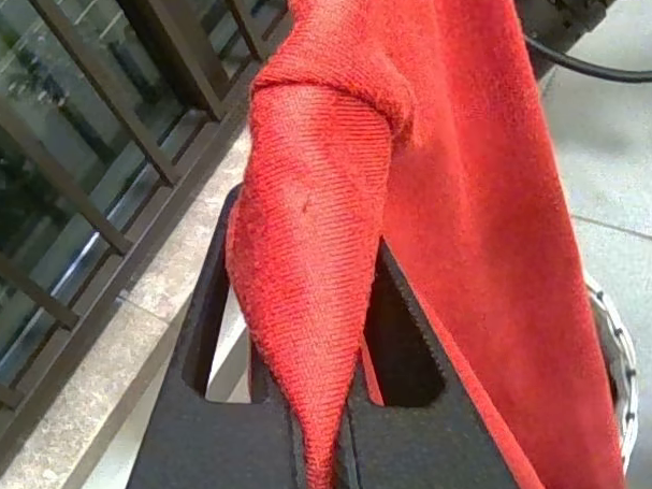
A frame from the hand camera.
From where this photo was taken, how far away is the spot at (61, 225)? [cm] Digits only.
92.5
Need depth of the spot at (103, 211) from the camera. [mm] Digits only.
977
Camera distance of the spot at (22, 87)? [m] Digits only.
0.820
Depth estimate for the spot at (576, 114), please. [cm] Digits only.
130.3
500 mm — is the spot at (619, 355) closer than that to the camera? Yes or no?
no
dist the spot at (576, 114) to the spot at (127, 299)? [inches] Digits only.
33.6
